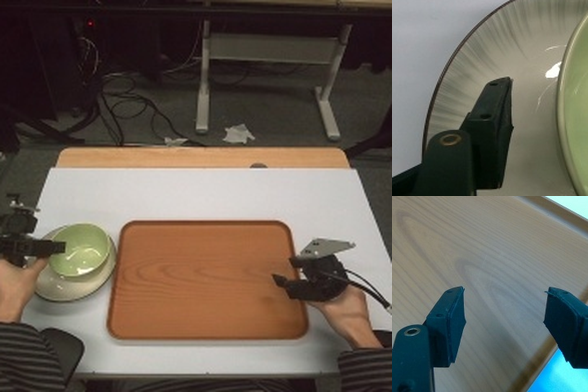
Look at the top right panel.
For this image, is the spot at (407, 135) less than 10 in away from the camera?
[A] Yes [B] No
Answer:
[A]
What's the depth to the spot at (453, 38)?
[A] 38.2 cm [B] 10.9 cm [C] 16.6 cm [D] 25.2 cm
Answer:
[C]
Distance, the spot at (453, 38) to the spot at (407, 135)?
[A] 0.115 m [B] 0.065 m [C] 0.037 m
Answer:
[B]
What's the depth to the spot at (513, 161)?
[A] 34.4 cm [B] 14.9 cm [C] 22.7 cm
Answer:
[B]
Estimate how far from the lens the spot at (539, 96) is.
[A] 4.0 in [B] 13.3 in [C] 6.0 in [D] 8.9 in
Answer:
[C]
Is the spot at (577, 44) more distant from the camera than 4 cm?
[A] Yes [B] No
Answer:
[A]
